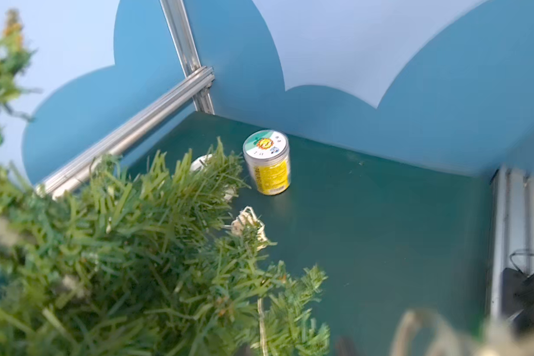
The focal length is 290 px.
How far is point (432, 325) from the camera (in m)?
0.384
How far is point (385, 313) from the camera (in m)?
0.396
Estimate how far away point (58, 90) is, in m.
0.499
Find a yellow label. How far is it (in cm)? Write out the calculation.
Position in the image: (270, 175)
Edge pixels: (255, 182), (288, 174)
Apparent size = sqrt((288 - 255)^2 + (182 - 174)^2) = 34 px
Real size ≈ 6.2 cm
Distance = focal length * real size / apparent size = 290 * 6.2 / 34 = 52.9 cm
